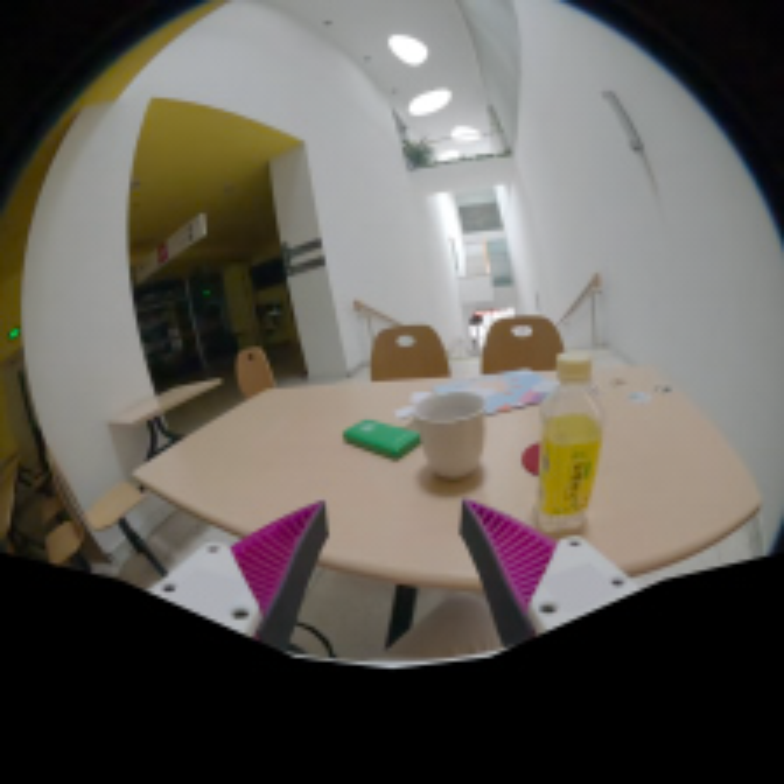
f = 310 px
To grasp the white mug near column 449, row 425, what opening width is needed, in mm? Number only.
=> 68
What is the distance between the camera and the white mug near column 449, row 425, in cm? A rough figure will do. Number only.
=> 32
